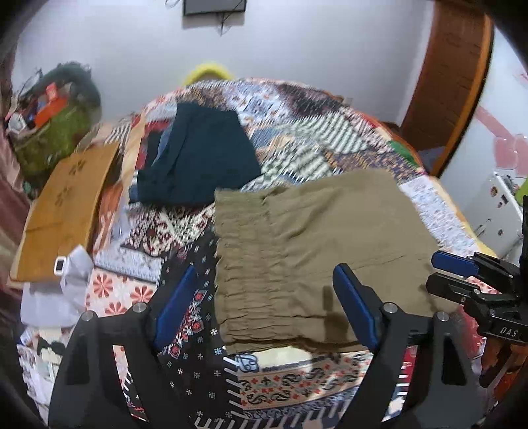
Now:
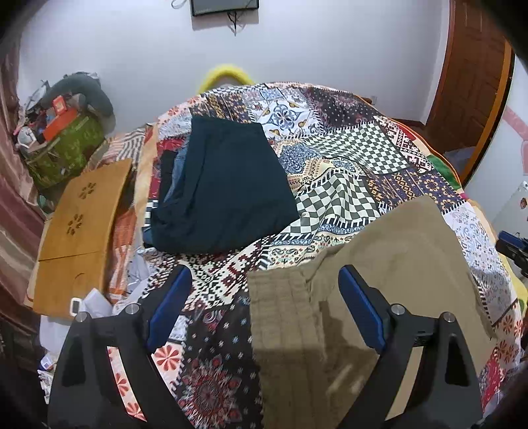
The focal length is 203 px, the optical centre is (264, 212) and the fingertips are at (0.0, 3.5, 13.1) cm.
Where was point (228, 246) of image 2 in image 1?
[202, 200]
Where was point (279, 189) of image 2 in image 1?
[247, 158]
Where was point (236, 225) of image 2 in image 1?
[209, 184]
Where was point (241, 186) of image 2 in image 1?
[216, 156]
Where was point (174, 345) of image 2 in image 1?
[149, 285]
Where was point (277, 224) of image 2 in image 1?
[244, 181]
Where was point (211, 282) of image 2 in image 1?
[186, 227]
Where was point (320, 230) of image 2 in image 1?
[277, 180]
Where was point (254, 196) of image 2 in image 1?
[226, 163]
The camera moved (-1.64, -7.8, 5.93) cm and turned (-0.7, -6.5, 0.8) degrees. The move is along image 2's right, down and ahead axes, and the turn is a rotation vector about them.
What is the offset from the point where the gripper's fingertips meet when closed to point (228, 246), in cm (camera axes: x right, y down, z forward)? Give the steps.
Same point in image 1: (202, 200)
Lens distortion: small
With the camera's turn undone = (202, 200) rotated by (0.7, 6.5, -0.8) degrees = (226, 199)
Parallax in y = 199 - 246 = -47 px
Pixels from centre = 199 - 212 = -13 px
Depth = (focal length × move down - pixels from centre × move ahead) / parallax = (203 × (-7.8) - (-13) × 5.93) / (-47) = (-1583.4 - (-77.09)) / (-47) = -1506.31 / (-47) = 32.0 cm
Right of the camera = (x - centre x) × depth / focal length = (228 - 264) × 32.0 / 203 = -5.7 cm
Down from the camera = (y - centre y) × depth / focal length = (246 - 212) × 32.0 / 203 = 5.4 cm
From the fingertips = (right, down, depth) - fingertips = (-5.7, 5.4, 32.0) - (0.0, 3.5, 13.1) = (-5.7, 1.9, 18.9) cm
Would the fingertips close on that exact spot? no
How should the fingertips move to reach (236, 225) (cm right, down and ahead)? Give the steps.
Same point in image 1: (209, 184)
Lens distortion: small
With the camera's turn undone = (209, 184) rotated by (0.7, 6.5, -0.8) degrees = (233, 183)
Parallax in y = 183 - 225 = -42 px
Pixels from centre = 183 - 212 = -29 px
Depth = (focal length × move down - pixels from centre × move ahead) / parallax = (203 × (-7.8) - (-29) × 5.93) / (-42) = (-1583.4 - (-171.97)) / (-42) = -1411.43 / (-42) = 33.6 cm
Right of the camera = (x - centre x) × depth / focal length = (236 - 264) × 33.6 / 203 = -4.6 cm
Down from the camera = (y - centre y) × depth / focal length = (225 - 212) × 33.6 / 203 = 2.2 cm
From the fingertips = (right, down, depth) - fingertips = (-4.6, 2.2, 33.6) - (0.0, 3.5, 13.1) = (-4.6, -1.3, 20.5) cm
Would the fingertips close on that exact spot? no
